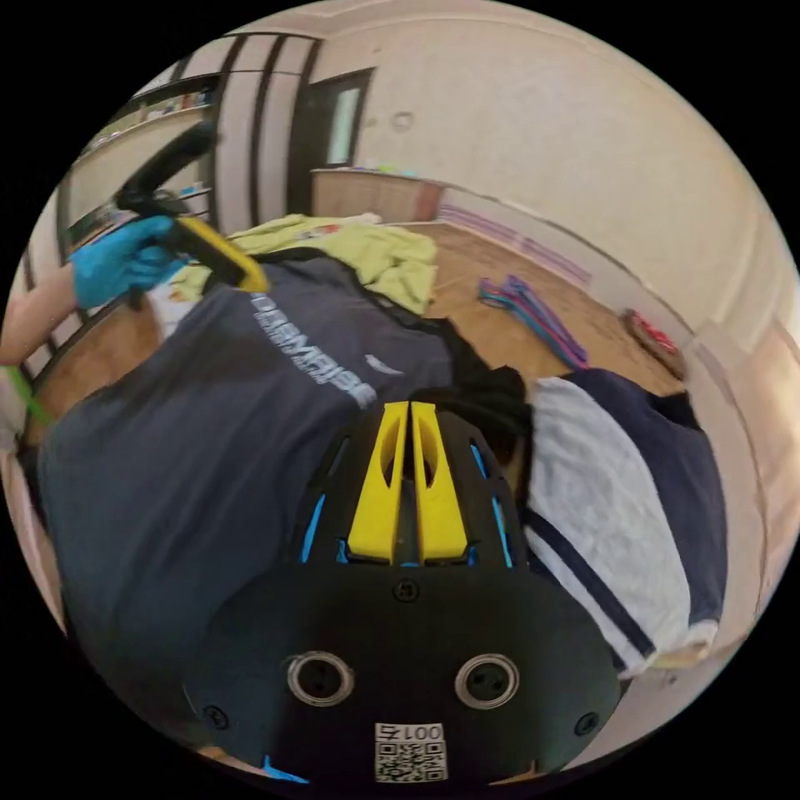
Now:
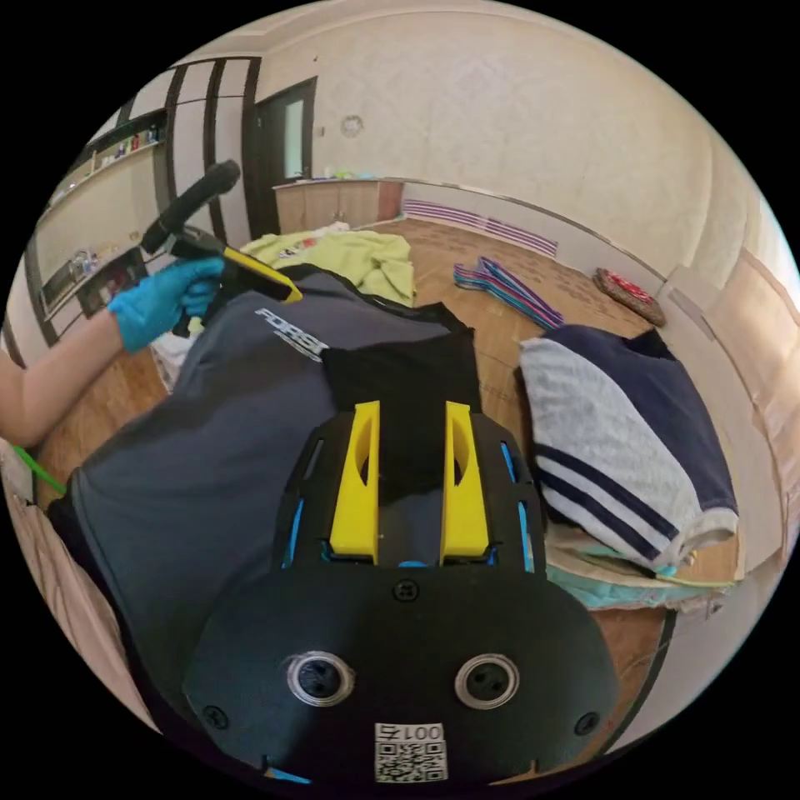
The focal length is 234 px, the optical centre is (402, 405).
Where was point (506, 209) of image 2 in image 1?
[543, 231]
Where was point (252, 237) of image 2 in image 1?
[283, 214]
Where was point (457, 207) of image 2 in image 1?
[495, 220]
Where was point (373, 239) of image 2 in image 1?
[399, 236]
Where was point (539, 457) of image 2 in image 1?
[531, 531]
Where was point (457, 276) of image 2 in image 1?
[482, 290]
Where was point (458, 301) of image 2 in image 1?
[477, 317]
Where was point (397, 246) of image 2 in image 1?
[422, 247]
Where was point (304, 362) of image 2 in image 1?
[284, 359]
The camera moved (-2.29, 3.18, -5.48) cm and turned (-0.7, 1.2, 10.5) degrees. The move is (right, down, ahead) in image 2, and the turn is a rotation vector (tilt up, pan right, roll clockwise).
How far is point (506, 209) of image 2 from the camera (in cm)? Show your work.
Same point in image 1: (543, 231)
Lens distortion: too large to triangulate
Depth ≈ 145.9 cm
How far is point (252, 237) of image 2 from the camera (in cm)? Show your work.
Same point in image 1: (283, 214)
Lens distortion: too large to triangulate
Depth ≈ 237.6 cm
